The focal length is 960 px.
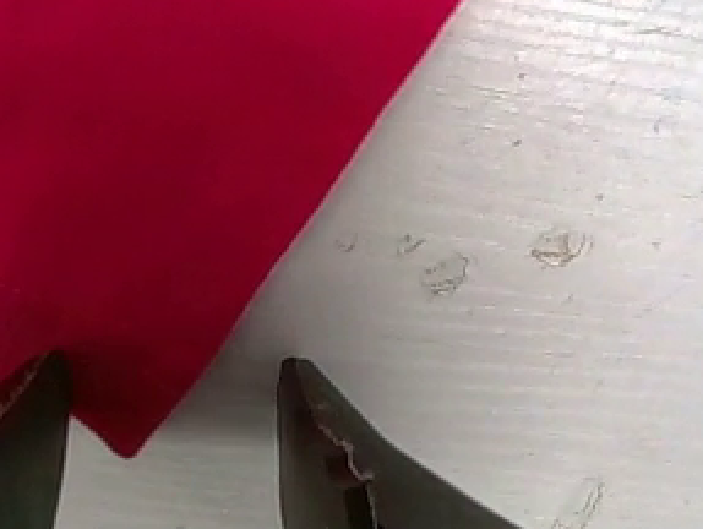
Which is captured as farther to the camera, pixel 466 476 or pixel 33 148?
pixel 466 476

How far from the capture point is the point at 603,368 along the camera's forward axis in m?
0.150

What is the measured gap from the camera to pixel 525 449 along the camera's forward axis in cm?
15.8

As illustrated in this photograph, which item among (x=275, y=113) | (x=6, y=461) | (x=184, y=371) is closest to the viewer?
(x=6, y=461)

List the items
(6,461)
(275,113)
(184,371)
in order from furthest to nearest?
(184,371) → (275,113) → (6,461)

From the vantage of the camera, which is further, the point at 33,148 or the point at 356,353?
the point at 356,353

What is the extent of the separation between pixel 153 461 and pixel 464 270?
6.1cm

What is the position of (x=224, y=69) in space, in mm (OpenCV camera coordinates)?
(-16, -25, 120)

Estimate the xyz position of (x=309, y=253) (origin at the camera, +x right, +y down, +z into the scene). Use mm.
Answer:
(-6, -2, 137)

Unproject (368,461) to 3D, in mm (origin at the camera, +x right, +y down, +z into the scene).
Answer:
(2, 21, 101)

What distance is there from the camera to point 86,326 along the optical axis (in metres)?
0.140

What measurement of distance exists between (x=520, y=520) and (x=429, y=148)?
72 mm

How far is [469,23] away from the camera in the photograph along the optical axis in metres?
0.120

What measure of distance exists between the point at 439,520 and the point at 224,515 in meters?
0.086

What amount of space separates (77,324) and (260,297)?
28mm

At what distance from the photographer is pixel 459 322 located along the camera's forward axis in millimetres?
144

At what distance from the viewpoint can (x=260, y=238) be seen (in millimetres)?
134

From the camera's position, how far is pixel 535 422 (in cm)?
15.5

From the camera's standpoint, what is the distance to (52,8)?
115 mm

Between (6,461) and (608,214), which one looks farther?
(608,214)

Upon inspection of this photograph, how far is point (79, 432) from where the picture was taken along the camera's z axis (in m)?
0.153
